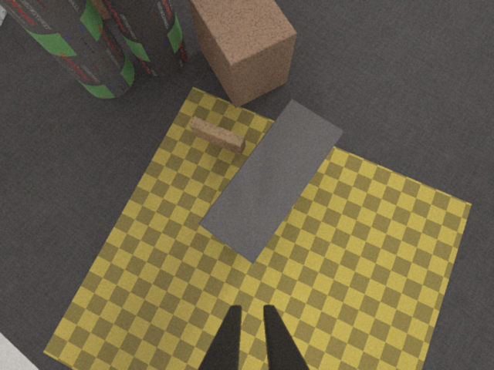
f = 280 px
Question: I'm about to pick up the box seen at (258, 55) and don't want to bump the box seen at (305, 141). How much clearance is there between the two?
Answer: 5 centimeters

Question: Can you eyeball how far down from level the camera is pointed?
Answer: 77°

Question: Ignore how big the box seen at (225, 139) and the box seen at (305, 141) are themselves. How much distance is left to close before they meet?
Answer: 2 centimeters

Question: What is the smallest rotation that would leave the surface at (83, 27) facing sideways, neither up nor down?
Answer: 0°

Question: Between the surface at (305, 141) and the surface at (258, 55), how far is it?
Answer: 9 centimeters

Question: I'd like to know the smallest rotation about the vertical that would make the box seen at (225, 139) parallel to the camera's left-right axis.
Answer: 25°

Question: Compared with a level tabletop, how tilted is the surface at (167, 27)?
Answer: 90°

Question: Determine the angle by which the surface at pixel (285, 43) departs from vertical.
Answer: 1°

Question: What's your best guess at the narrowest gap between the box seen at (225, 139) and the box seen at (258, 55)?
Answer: 3 centimeters

